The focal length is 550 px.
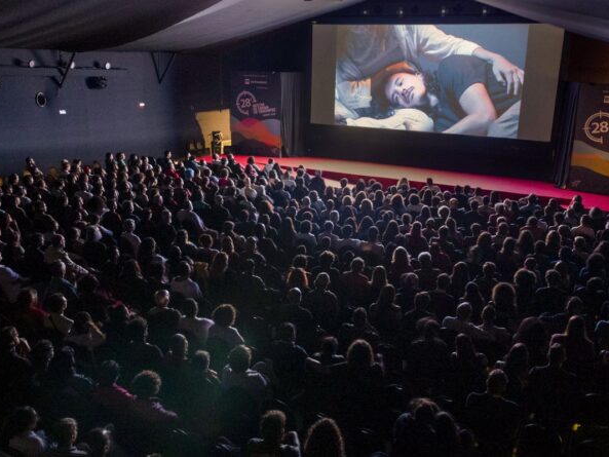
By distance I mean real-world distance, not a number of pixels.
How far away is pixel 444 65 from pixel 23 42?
10.0 meters

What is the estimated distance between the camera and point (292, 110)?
1711 centimetres

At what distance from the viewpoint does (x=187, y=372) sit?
4.10 metres

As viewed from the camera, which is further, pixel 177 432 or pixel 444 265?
pixel 444 265

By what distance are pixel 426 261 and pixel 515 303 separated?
1139 millimetres

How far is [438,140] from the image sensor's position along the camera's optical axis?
1561cm

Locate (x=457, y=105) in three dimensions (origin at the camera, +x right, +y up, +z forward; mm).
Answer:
(4078, 3285, 14762)

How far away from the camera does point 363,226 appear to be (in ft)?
27.2

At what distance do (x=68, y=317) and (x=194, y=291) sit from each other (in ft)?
4.11

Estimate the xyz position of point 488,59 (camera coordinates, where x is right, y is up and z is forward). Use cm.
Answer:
(468, 432, 1412)

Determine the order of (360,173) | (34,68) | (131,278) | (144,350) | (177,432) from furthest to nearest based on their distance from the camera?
1. (360,173)
2. (34,68)
3. (131,278)
4. (144,350)
5. (177,432)

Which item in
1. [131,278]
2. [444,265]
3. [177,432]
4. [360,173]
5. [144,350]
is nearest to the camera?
[177,432]

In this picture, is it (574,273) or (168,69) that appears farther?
(168,69)

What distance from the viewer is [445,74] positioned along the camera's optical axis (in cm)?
1470

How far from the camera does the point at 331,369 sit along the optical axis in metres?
4.20

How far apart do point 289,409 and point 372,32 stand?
13.6 meters

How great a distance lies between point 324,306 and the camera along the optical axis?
551cm

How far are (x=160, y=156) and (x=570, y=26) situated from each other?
37.2 feet

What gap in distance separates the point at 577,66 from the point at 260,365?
496 inches

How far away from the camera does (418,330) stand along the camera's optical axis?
16.5 feet

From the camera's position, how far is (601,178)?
1249 cm

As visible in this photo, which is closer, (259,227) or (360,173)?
(259,227)

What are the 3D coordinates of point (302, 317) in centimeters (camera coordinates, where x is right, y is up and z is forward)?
(-2, -84, 518)
